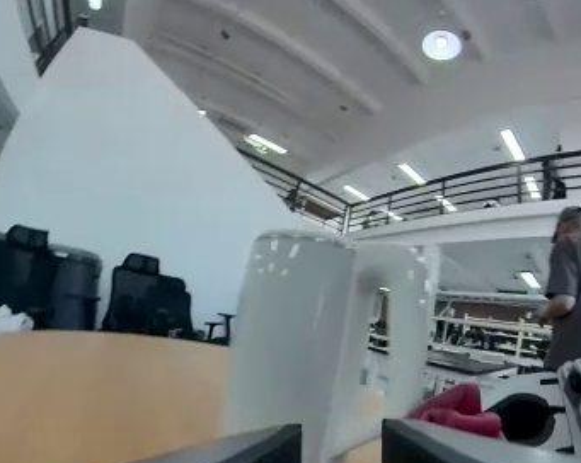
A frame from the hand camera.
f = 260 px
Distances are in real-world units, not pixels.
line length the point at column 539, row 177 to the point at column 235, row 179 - 5.0 meters.
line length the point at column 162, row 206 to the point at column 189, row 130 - 1.0 meters.
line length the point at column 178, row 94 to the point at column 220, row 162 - 1.1 meters.
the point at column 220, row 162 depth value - 3.4 meters.
